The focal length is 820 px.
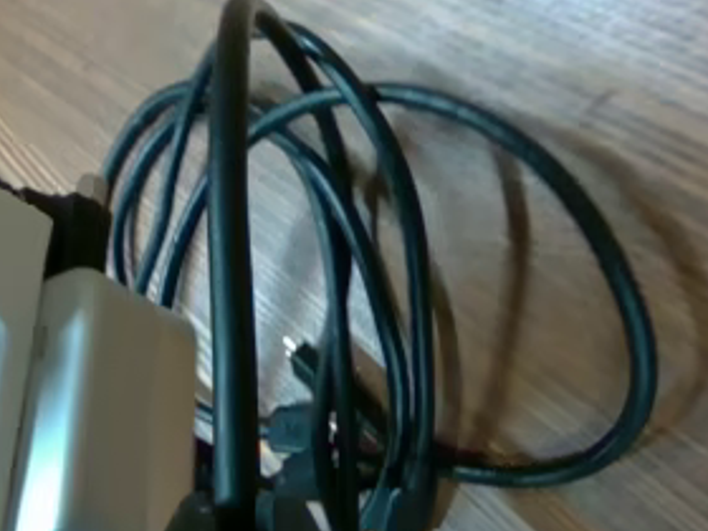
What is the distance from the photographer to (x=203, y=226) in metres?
0.285

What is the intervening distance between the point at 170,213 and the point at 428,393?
120 millimetres

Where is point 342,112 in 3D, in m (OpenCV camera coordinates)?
(-0.004, -0.045, 0.242)

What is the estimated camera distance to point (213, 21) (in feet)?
0.905

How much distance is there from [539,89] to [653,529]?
105 millimetres

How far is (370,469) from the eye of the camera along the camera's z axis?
236mm

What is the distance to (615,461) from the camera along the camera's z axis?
20.2 cm

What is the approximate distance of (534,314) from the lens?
0.211 meters

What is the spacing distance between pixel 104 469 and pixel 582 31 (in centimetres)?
14.7

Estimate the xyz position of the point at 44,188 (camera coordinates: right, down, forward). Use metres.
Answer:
(-0.143, -0.035, 0.362)

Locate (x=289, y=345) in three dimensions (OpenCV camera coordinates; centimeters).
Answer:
(-2.2, 2.6, 26.7)

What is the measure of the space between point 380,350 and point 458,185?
5.4 cm

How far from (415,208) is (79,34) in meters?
0.191

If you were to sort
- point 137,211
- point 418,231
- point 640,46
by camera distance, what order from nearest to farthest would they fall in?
1. point 640,46
2. point 418,231
3. point 137,211

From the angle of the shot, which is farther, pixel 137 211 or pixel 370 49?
pixel 137 211

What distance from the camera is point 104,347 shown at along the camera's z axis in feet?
0.370

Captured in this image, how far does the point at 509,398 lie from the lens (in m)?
0.218

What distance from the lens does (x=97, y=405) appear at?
110 millimetres

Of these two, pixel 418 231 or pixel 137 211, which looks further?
pixel 137 211

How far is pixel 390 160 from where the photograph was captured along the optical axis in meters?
0.219

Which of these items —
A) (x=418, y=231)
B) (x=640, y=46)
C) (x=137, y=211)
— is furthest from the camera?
(x=137, y=211)
